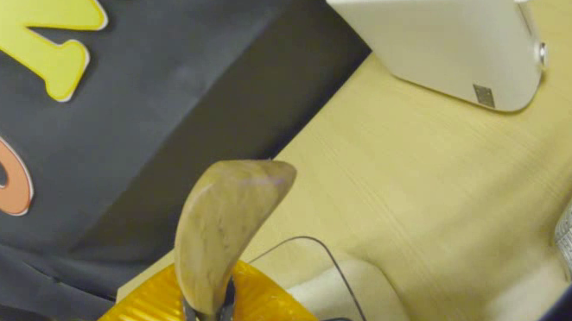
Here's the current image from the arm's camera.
Operator: Range to the surface at [274, 82] (cm)? A rough figure will do.
Robot: 41 cm
Operator: hey which is further back, the surface at [279, 127] or the surface at [172, 2]
Robot: The surface at [279, 127]
Operator: Order the surface at [190, 17] and the surface at [179, 173] by distance to the camera: which is closest?
Robot: The surface at [190, 17]
Operator: Is the surface at [219, 149] nearer than 90 cm to the camera or not? Write 1 for yes and 0 for no.
Robot: 1
Operator: Tell me the distance between the camera and the surface at [441, 163]. [cm] A rough figure will do.
Robot: 27 cm
Operator: Distance of the surface at [190, 17] relative to the surface at [172, 2] (cm)? A rough figure will do.
Robot: 3 cm
Operator: What's the 3D distance the surface at [441, 163] to the surface at [219, 149] (cm)? A rough figure will do.
Robot: 34 cm
